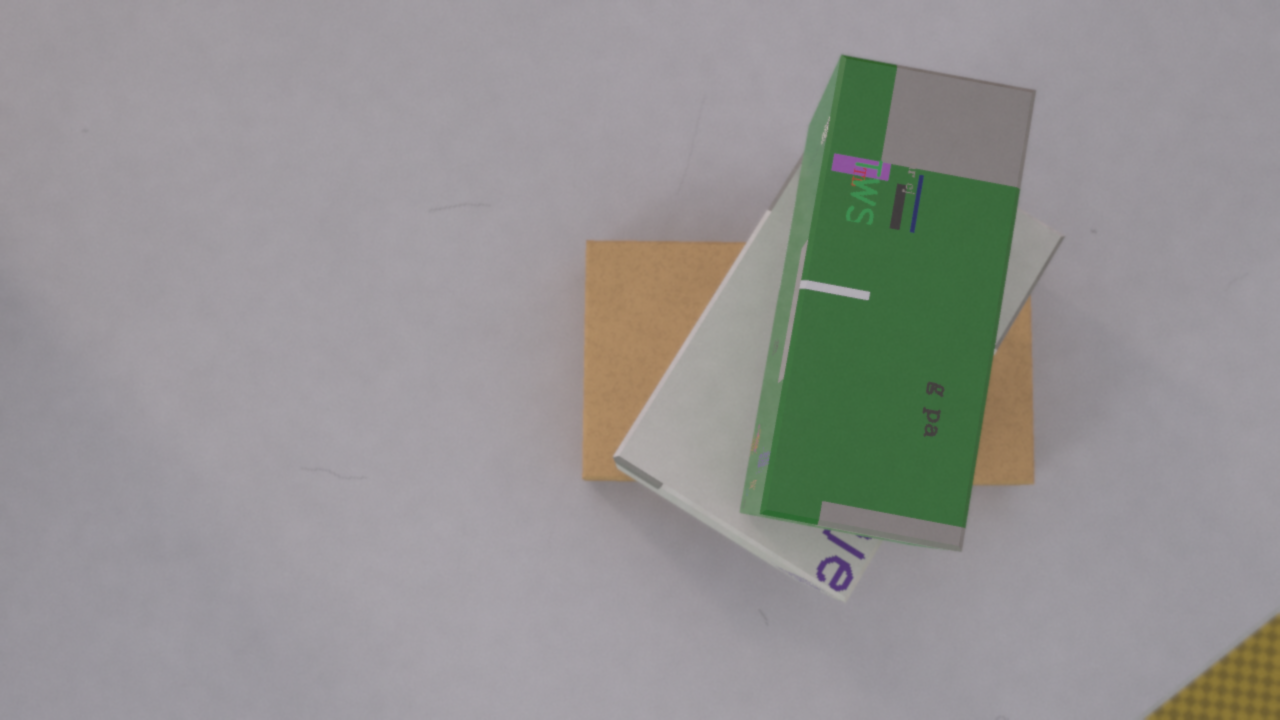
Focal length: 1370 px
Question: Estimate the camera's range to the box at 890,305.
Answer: 19.9 centimetres

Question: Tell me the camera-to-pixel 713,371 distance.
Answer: 23.8 centimetres

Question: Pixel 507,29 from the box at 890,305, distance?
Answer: 17.4 centimetres

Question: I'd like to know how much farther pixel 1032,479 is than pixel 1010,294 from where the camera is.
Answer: 7.0 centimetres

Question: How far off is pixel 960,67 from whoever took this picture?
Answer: 34.0 centimetres

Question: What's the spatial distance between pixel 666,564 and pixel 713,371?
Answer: 10.1 centimetres

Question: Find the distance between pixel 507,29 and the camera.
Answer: 34.1 centimetres

